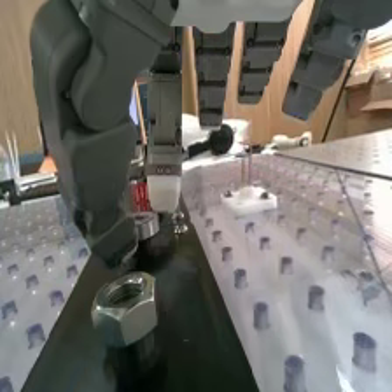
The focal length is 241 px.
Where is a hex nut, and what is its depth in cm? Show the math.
Position in the image: (125, 308)
Edges: (91, 311), (156, 308)
Size in the image = √((156 − 91)² + (311 − 308)²) = 65 px
Actual size ≈ 1.9 cm
Distance = focal length × actual size ÷ size in the image = 241 × 1.9 ÷ 65 = 7.0 cm
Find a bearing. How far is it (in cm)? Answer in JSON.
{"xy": [147, 224], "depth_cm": 13.2}
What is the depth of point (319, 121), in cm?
282.1
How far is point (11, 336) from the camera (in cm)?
10.7
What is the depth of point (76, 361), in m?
0.08
